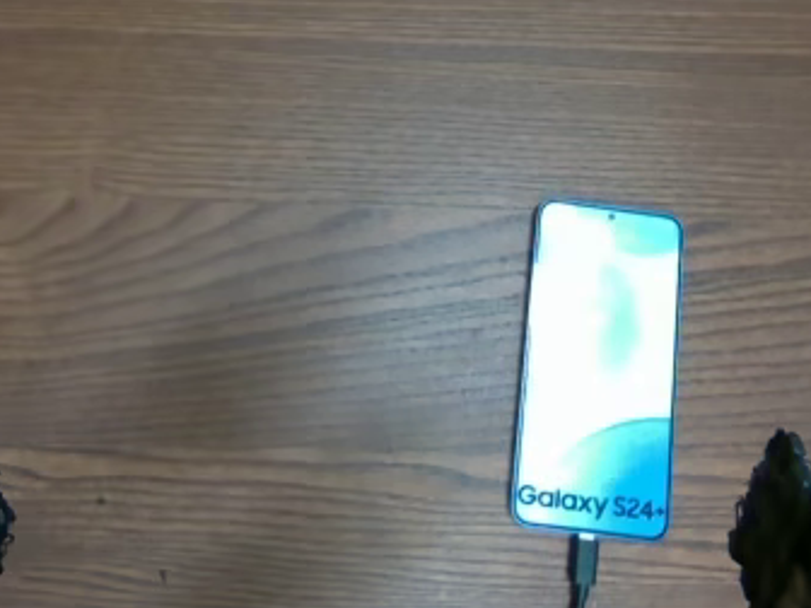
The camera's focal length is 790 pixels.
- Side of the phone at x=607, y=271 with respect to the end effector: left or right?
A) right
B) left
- A
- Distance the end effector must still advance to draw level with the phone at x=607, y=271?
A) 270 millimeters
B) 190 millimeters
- A
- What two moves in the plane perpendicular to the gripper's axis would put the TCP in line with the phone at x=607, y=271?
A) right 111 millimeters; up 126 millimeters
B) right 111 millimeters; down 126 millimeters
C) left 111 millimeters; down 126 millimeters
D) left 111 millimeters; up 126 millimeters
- B
